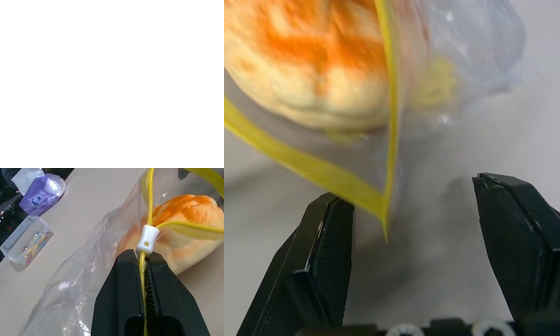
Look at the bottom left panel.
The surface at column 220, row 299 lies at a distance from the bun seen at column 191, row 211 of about 6 cm.
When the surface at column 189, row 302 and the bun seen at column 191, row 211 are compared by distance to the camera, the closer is the surface at column 189, row 302.
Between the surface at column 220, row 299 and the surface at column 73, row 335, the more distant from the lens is the surface at column 73, row 335.
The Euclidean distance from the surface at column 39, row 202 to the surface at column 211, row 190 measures 47 cm.
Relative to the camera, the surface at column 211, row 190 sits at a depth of 16 cm.
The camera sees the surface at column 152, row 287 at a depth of 7 cm.
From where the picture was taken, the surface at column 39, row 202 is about 53 cm away.
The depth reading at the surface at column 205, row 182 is 16 cm.
